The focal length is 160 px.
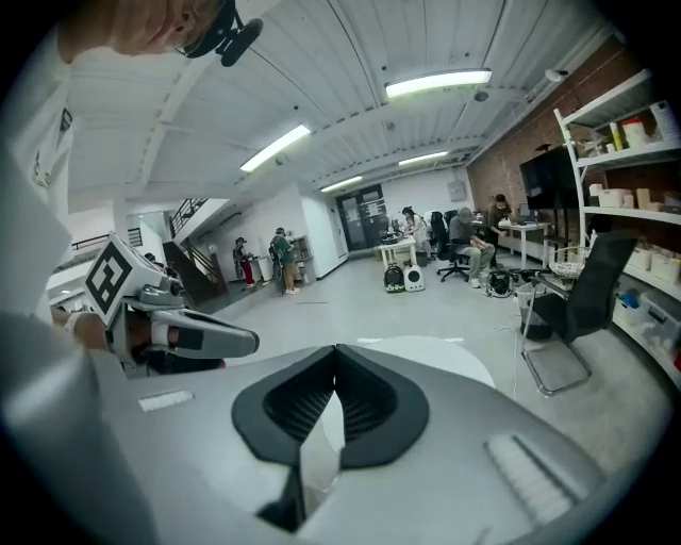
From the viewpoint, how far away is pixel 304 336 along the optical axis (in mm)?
1838

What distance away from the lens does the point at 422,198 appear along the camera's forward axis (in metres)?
4.607

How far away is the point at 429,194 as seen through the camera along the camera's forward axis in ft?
14.754

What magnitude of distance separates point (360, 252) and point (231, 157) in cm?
461.0

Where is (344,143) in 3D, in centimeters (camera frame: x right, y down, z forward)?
(11.5, -239.3, 263.3)

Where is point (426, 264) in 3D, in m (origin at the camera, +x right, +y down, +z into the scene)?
(1.988, -0.073, 3.368)

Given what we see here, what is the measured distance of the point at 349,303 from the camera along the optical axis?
2.488m

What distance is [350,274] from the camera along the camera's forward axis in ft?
13.654

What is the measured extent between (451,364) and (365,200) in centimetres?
545.2

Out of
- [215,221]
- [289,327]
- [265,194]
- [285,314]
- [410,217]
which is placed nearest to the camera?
[289,327]

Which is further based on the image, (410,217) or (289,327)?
(410,217)

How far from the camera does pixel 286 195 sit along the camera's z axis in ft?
13.003

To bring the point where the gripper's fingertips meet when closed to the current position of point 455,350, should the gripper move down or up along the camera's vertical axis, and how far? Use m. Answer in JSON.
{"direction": "down", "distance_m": 0.220}

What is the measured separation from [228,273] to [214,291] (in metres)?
1.352

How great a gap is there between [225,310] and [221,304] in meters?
0.384

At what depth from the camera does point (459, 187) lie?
399.5 cm

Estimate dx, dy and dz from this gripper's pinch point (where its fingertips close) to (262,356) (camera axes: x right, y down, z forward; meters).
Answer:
(-0.849, 0.944, 1.475)

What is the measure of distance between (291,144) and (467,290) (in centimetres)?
354.7

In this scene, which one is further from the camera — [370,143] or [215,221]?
[215,221]

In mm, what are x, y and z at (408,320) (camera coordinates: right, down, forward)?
(786, 600, 1677)

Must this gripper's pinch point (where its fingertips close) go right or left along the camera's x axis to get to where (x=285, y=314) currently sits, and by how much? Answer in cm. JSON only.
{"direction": "left", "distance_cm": 88.7}

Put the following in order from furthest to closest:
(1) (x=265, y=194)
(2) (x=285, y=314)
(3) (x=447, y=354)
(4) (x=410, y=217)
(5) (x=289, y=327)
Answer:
1. (1) (x=265, y=194)
2. (4) (x=410, y=217)
3. (2) (x=285, y=314)
4. (5) (x=289, y=327)
5. (3) (x=447, y=354)

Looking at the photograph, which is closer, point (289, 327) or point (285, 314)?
point (289, 327)

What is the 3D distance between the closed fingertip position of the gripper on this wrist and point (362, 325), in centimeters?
186.0

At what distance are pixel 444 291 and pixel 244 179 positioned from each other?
4.213 meters

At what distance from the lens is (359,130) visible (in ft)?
7.532

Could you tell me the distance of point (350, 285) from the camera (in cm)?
329.6
